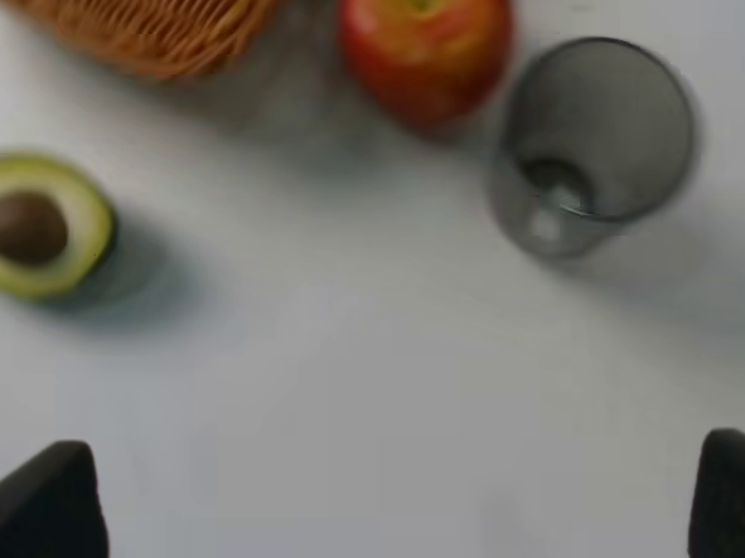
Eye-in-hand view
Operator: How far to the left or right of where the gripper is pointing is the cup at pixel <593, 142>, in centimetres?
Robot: 9.6 right
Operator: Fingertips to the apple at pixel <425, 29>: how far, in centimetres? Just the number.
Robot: 23.3
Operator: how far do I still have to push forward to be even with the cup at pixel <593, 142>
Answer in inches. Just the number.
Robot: 9.6
